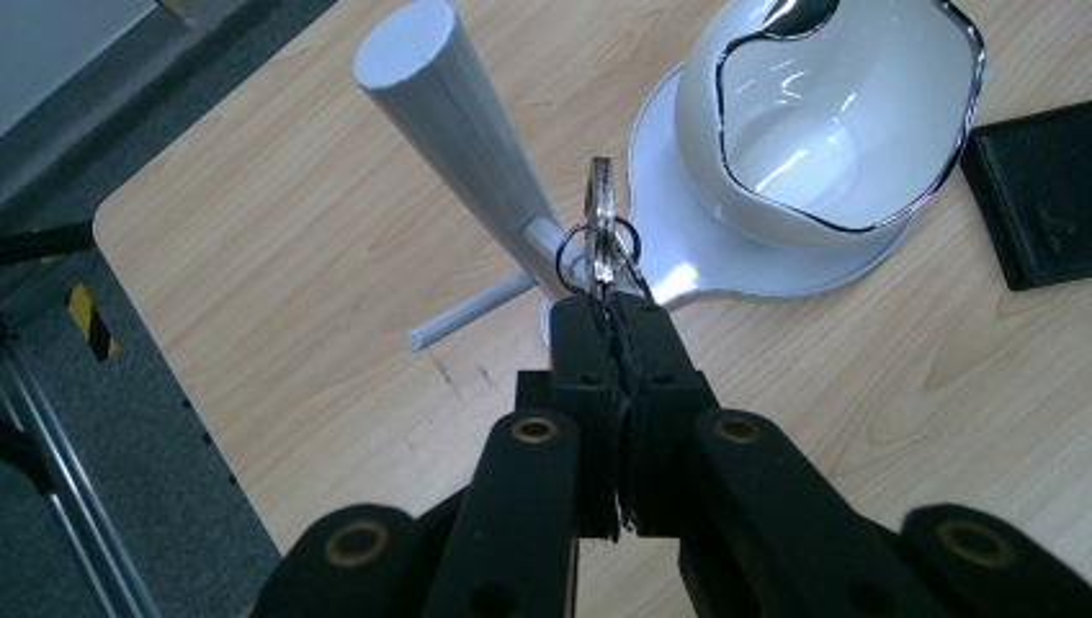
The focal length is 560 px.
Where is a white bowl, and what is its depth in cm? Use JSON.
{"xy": [825, 117], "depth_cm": 32.2}
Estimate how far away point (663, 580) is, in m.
0.301
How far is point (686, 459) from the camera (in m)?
0.077
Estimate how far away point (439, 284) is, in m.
0.360
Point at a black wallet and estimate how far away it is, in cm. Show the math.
Location: (1026, 163)
Edge pixels: (1023, 119), (1059, 282)
Size in the image = √((1059 - 1023)² + (282 - 119)²) = 167 px
Actual size ≈ 9.2 cm
Distance from the camera = focal length · actual size / size in the image = 560 · 9.2 / 167 = 30.9 cm
